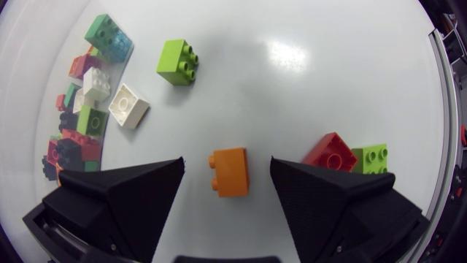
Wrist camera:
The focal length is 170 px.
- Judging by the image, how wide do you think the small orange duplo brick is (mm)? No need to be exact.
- 20 mm.
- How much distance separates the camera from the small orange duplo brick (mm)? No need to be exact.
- 99 mm.
